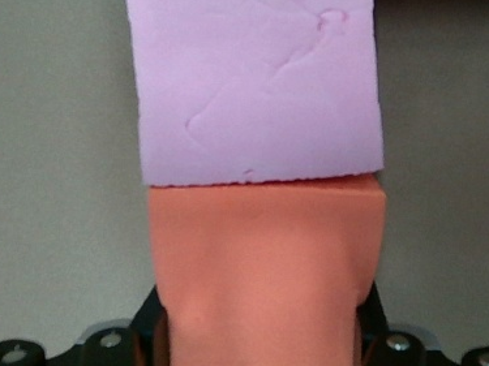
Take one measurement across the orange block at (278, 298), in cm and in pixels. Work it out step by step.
Physical size ≈ 5.4 cm
Edges: (163, 305), (366, 293)
Size in the image = √((366 - 163)² + (305 - 293)²) = 203 px
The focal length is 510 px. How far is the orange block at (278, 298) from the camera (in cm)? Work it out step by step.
Distance from the camera = focal length · physical size / size in the image = 510 · 5.4 / 203 = 13.6 cm
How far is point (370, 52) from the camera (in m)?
0.122
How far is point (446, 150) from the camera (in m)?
0.189
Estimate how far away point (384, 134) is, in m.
0.186
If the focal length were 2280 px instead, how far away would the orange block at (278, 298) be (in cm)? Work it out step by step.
Distance from the camera = focal length · physical size / size in the image = 2280 · 5.4 / 203 = 60.7 cm
